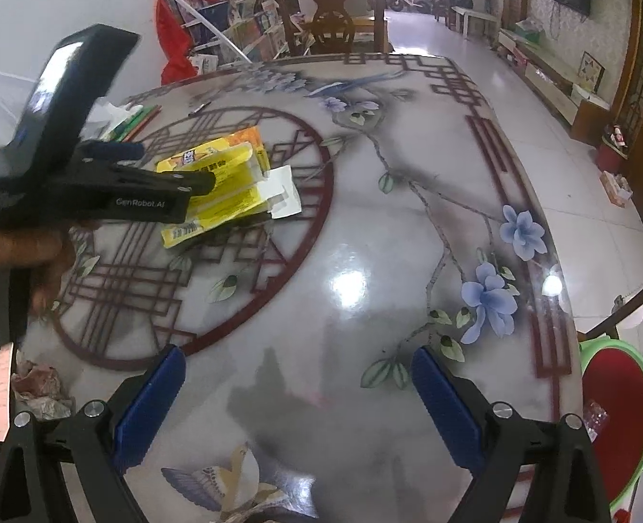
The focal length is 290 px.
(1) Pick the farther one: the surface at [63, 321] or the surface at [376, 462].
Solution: surface at [63, 321]
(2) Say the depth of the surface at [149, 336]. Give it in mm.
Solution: 224
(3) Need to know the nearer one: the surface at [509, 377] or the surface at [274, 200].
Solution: surface at [509, 377]
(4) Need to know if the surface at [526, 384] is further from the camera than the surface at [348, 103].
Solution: No.
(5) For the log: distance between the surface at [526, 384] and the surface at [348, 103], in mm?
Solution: 411
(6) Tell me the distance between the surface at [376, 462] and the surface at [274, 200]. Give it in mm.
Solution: 234
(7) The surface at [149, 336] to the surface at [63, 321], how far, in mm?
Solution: 153
